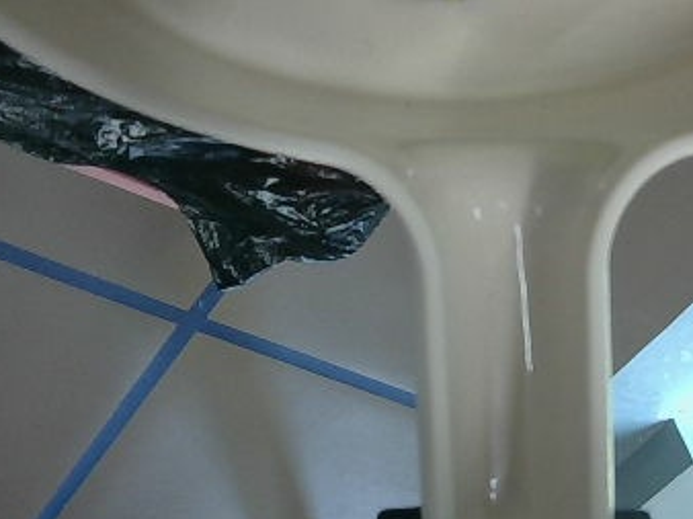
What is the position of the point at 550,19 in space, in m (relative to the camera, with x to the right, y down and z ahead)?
(0.042, -0.050, 0.200)

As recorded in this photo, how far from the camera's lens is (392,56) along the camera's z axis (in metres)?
0.202

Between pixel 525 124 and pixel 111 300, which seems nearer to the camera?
pixel 525 124

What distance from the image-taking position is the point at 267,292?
1.586 ft

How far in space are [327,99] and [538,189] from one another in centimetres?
5.2

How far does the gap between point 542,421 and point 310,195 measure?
0.195 metres

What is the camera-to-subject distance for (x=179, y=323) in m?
0.489

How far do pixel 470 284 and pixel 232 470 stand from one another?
44.3 cm

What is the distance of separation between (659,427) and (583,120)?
1.779 metres

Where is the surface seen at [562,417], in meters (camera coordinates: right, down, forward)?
(0.032, 0.024, 0.141)

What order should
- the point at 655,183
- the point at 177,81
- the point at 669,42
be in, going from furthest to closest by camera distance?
1. the point at 655,183
2. the point at 669,42
3. the point at 177,81

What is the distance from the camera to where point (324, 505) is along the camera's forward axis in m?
0.600

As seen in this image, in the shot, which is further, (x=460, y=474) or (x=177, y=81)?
(x=177, y=81)

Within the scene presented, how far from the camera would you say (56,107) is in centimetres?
29.3

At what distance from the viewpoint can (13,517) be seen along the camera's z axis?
1.843 feet

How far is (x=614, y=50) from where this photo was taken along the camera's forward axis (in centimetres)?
19.8

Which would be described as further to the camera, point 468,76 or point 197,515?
point 197,515

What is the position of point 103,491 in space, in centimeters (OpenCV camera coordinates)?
(-13.9, 13.3, 56.0)

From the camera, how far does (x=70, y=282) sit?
0.463 metres

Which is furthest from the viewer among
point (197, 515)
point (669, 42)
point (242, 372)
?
point (197, 515)

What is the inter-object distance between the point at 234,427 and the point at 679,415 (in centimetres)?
145.9

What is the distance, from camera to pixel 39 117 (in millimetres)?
294

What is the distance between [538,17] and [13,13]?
103 mm
